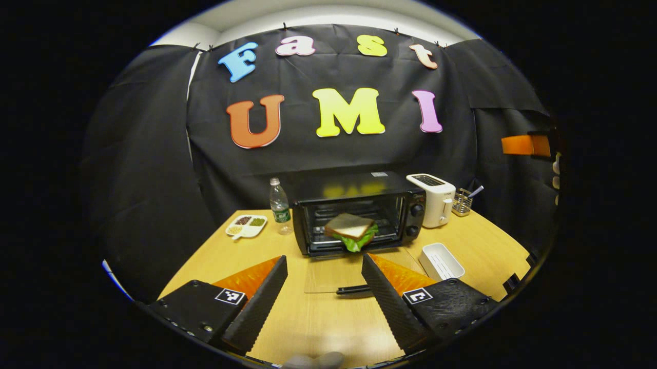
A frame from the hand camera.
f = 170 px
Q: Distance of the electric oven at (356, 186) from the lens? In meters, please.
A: About 0.415m
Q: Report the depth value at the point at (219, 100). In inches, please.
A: About 23.9in
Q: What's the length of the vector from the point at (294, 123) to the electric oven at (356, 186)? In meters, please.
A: About 0.490m
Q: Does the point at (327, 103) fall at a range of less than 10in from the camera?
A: No
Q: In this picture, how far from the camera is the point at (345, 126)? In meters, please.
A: About 0.719m
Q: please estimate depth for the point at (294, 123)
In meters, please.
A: About 0.697m
